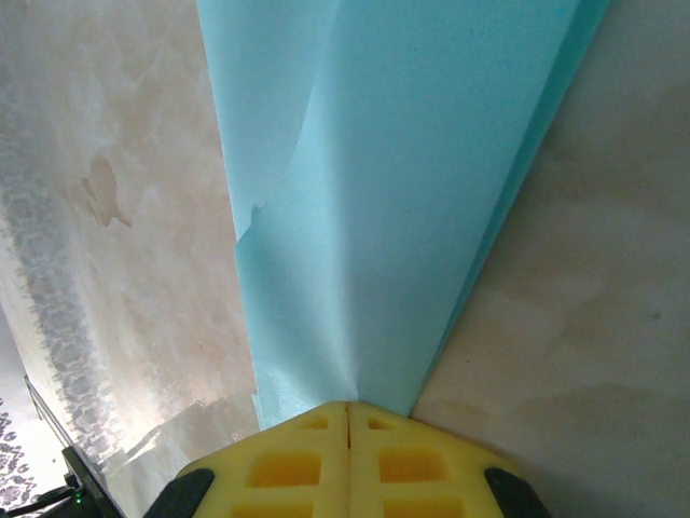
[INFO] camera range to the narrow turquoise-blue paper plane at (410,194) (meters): 0.064
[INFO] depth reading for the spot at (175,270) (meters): 0.136
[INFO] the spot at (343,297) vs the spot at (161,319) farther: spot at (161,319)
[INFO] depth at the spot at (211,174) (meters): 0.104
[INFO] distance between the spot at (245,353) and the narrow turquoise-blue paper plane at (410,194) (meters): 0.077
